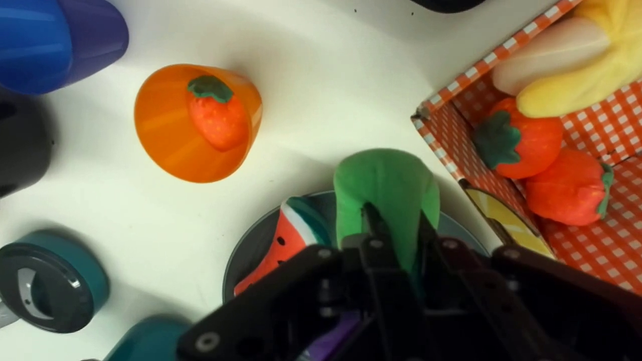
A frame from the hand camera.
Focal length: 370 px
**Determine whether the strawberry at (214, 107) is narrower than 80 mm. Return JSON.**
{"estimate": true}

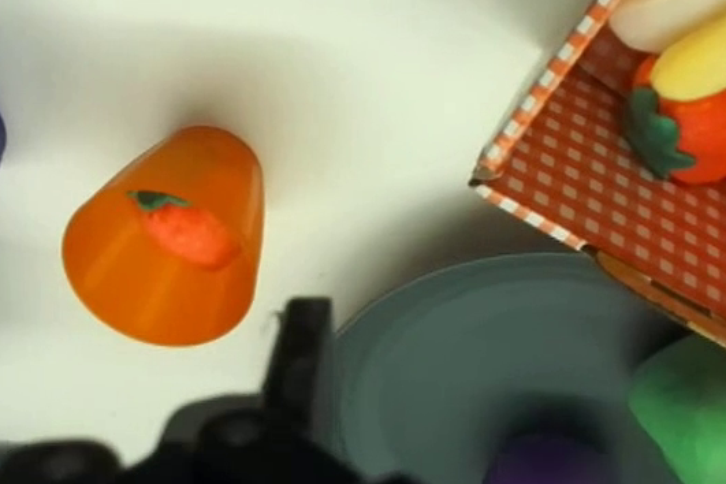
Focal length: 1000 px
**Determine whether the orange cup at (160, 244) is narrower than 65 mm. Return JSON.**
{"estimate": false}

